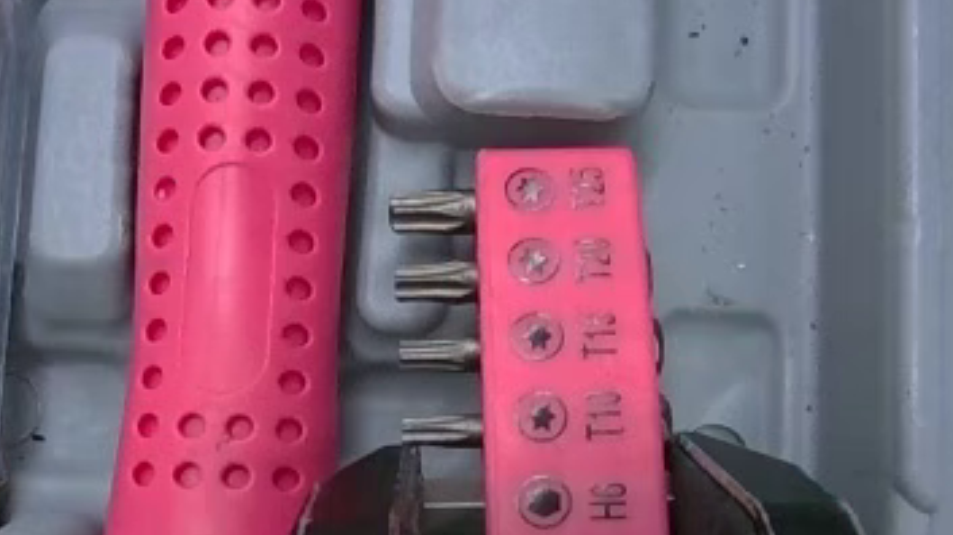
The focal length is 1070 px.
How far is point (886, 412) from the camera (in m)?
0.100
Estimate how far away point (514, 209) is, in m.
0.102
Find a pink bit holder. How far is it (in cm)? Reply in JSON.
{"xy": [565, 317], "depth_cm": 10.0}
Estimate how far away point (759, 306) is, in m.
0.111
